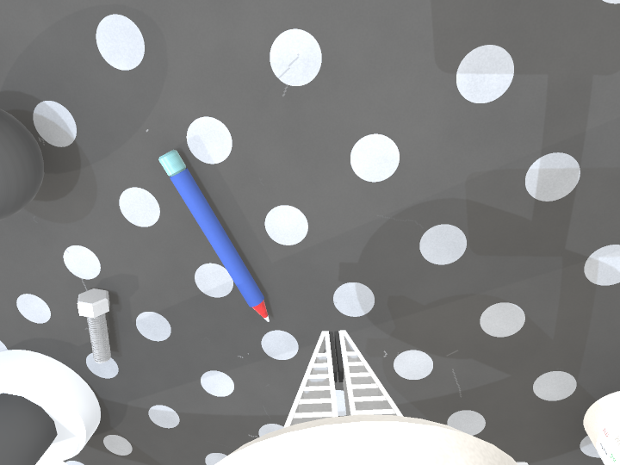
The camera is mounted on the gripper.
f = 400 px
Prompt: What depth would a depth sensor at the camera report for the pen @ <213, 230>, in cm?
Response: approx. 20.4 centimeters

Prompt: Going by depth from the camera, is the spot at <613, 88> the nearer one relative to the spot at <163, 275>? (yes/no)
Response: yes

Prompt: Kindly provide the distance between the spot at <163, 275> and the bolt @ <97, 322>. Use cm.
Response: approx. 5.1 centimeters

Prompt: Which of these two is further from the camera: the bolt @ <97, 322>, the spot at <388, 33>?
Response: the bolt @ <97, 322>

